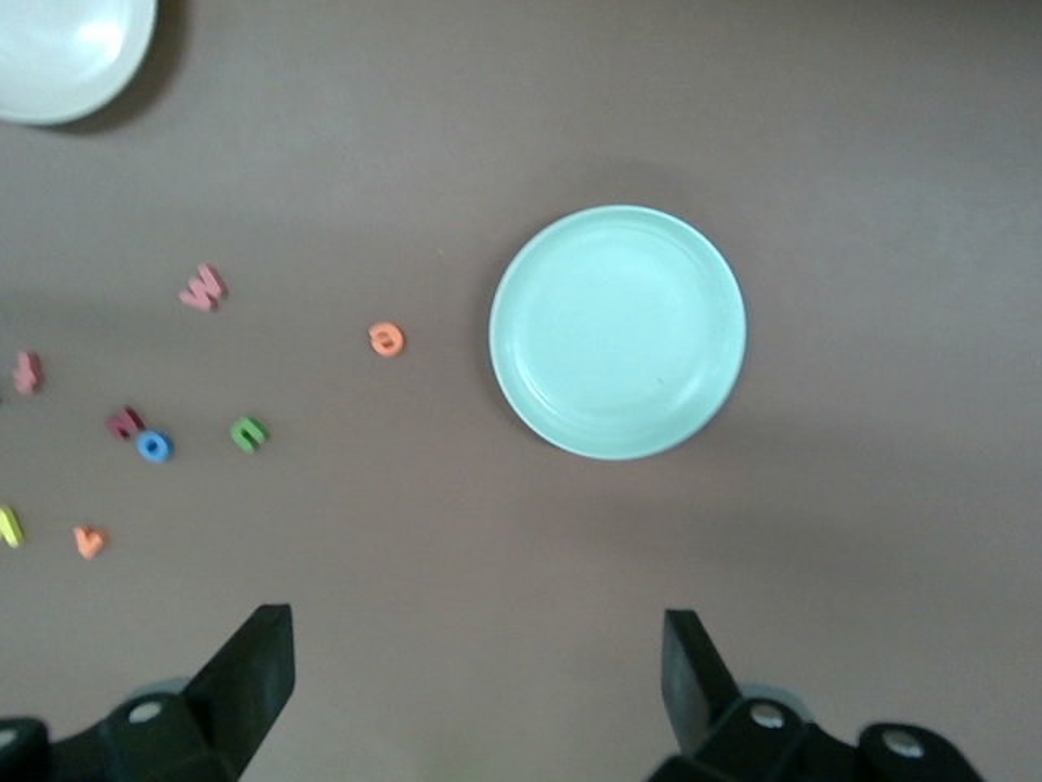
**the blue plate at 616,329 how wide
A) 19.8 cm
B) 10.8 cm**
A

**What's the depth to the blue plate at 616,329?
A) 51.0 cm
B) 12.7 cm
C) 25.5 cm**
A

